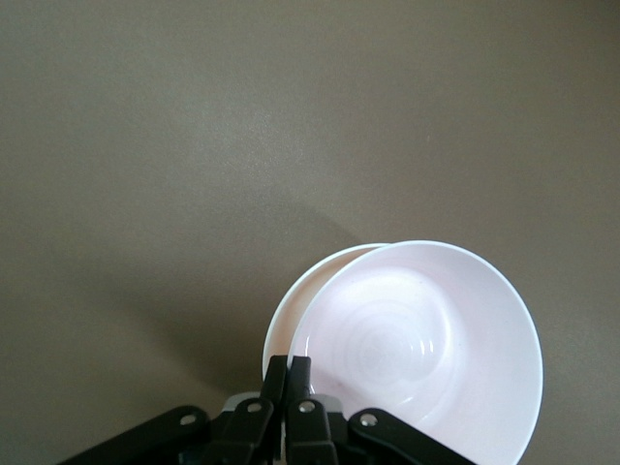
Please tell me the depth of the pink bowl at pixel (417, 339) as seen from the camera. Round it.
About 20 centimetres.

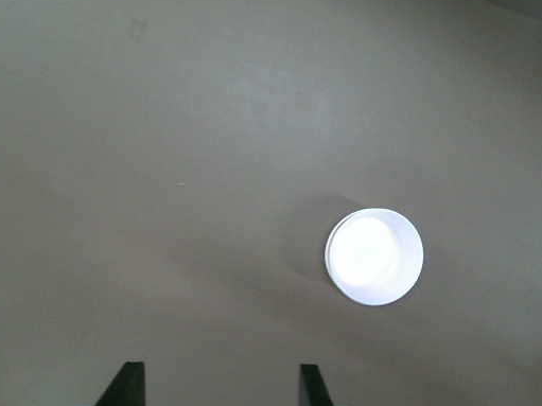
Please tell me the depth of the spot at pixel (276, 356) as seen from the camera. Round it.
About 59 centimetres.

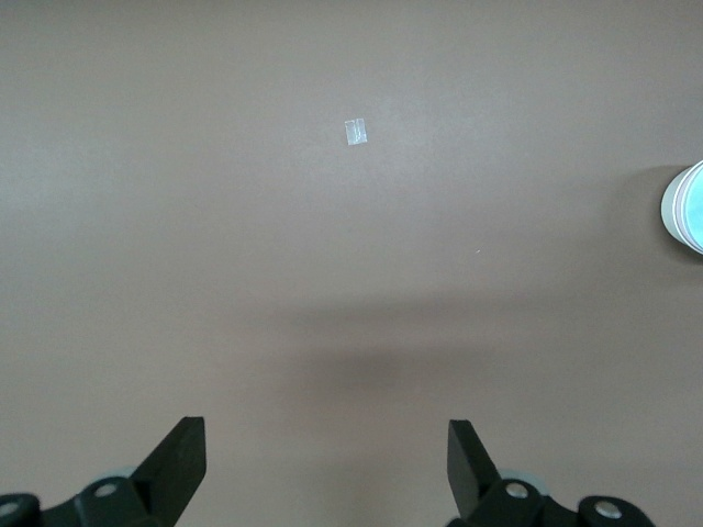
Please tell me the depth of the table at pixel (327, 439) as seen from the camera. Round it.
About 61 centimetres.

